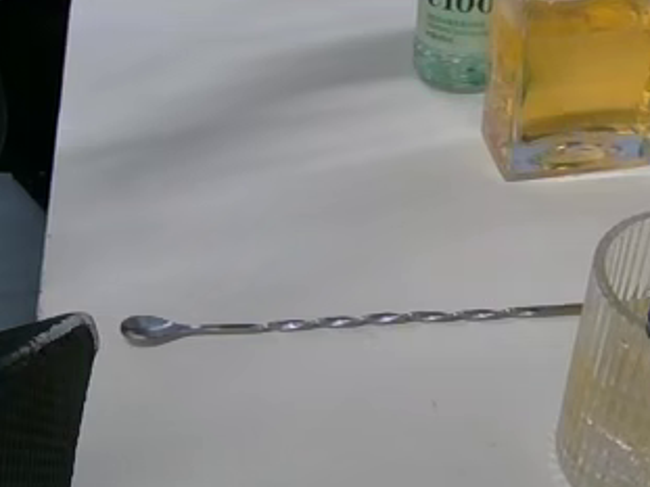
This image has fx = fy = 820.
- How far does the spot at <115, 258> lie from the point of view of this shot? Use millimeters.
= 414
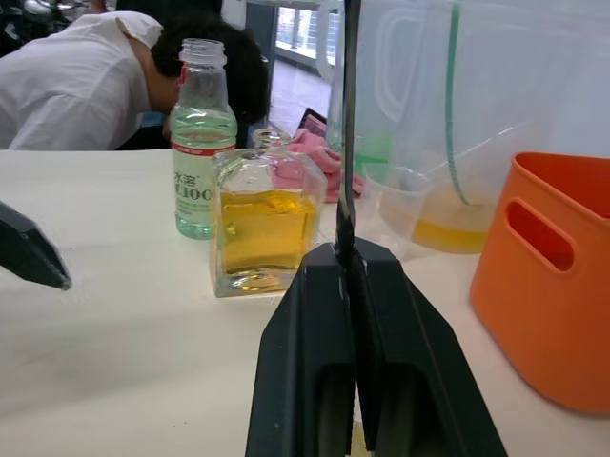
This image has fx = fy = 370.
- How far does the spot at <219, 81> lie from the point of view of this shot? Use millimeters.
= 355
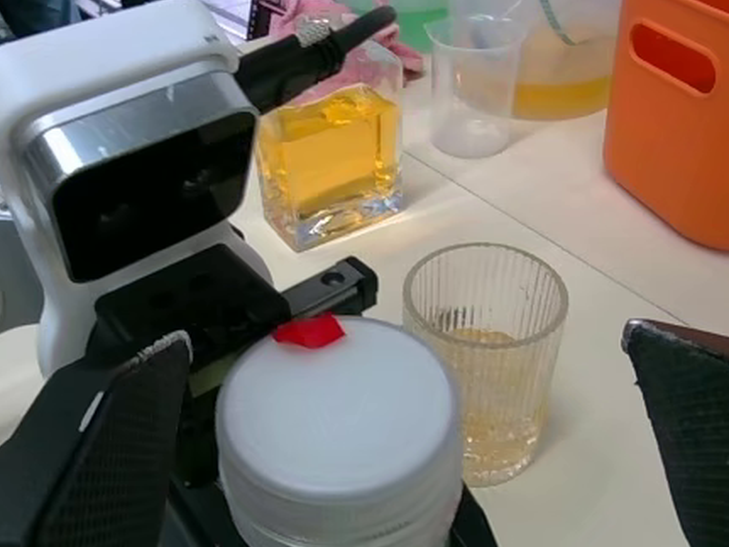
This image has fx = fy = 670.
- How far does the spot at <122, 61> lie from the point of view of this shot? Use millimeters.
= 112
